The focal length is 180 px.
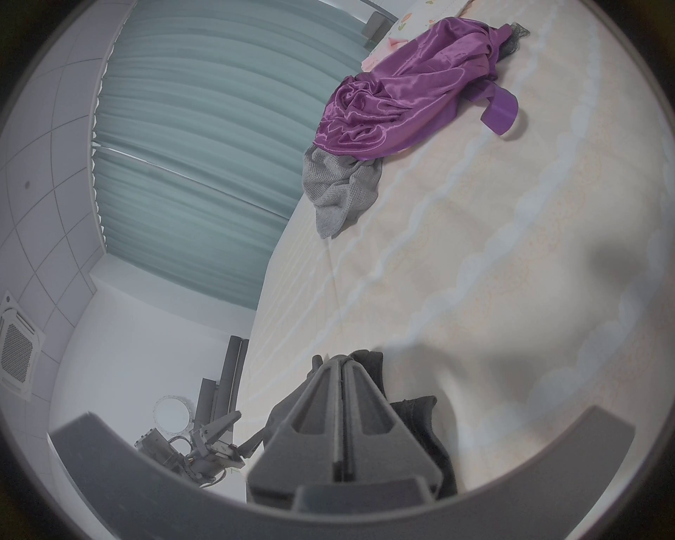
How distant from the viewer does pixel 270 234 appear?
1.733 m

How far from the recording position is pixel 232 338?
2163 mm

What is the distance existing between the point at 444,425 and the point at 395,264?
128 millimetres

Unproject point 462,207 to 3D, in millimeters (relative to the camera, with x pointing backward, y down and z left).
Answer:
(-115, -46, -93)

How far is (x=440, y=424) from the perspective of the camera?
2.99 inches

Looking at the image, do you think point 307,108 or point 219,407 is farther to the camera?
point 219,407

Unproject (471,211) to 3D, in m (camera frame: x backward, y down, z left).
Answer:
(-0.107, -0.041, -0.095)

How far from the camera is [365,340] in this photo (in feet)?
0.528

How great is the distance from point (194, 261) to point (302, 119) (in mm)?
1922

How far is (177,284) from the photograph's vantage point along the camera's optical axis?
2.058 metres

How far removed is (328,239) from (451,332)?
28.3 cm

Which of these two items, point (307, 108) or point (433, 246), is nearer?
point (433, 246)

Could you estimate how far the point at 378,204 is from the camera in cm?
22.8

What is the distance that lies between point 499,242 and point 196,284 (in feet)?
9.322

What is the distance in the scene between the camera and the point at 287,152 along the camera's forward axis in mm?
1235

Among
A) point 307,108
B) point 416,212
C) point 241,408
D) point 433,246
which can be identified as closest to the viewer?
point 433,246

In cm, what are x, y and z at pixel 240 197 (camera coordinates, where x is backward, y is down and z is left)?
(-143.6, -64.5, 85.3)

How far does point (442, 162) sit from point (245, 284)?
7.930ft

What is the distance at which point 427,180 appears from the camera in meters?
0.156

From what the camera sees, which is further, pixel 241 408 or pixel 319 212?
pixel 241 408

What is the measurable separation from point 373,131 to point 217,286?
2581 millimetres

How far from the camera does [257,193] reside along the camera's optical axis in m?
1.433

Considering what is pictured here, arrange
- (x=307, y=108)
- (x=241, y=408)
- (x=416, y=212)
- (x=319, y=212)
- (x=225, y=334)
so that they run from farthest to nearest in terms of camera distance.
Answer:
(x=225, y=334), (x=307, y=108), (x=241, y=408), (x=319, y=212), (x=416, y=212)
